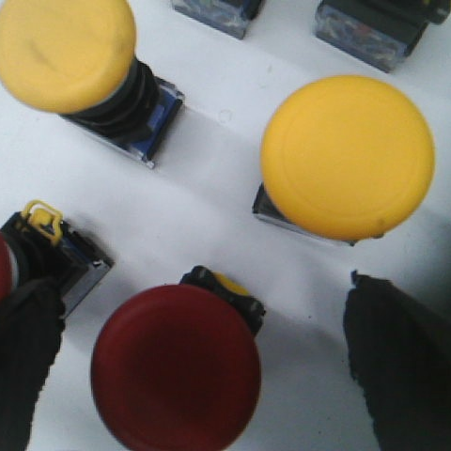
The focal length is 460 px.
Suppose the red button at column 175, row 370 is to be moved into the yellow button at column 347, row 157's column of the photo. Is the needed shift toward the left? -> No.
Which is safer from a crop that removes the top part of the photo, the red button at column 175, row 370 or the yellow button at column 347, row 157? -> The red button.
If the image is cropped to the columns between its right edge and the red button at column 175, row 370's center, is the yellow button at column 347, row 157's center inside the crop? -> Yes.
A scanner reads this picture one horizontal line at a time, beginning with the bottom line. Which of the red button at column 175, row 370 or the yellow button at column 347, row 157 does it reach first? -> The red button.
